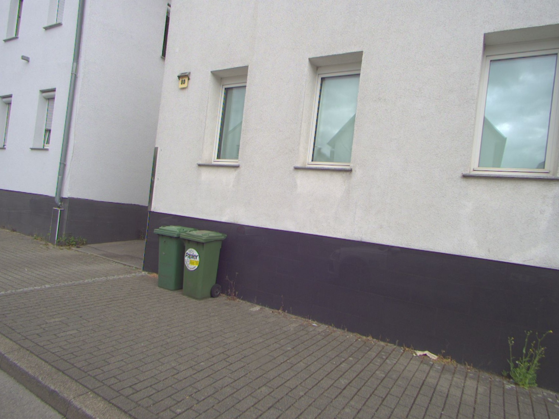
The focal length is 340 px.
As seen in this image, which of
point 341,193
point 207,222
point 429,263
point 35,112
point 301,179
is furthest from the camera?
point 35,112

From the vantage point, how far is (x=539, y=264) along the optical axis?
3.28 metres

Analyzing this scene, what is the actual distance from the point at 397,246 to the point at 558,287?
153 centimetres

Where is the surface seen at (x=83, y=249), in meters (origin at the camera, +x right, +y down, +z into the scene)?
(-4.43, 0.86, 7.91)

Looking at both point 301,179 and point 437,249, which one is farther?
point 301,179

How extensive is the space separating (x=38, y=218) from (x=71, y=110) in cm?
266

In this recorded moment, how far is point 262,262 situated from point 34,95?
26.4 feet

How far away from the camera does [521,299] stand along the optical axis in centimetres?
331

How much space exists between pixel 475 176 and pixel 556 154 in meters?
0.83

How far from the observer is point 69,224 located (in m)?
7.94

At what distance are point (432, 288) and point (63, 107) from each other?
866 cm

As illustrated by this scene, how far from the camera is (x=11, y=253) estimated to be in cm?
678

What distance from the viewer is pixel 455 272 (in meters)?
3.64

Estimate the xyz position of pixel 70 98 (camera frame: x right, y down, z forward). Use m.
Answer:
(-4.67, -2.39, 7.90)

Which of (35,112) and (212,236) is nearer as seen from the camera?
(212,236)

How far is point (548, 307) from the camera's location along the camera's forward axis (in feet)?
10.5

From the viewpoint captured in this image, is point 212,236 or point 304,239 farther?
point 212,236

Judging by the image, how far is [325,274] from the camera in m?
4.39

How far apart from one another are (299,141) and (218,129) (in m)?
1.80

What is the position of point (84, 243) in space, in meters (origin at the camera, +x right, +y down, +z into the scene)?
(-4.58, 0.77, 8.23)

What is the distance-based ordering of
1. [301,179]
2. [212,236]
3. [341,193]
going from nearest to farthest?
1. [341,193]
2. [301,179]
3. [212,236]

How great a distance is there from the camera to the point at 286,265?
186 inches

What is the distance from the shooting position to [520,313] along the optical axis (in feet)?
10.9
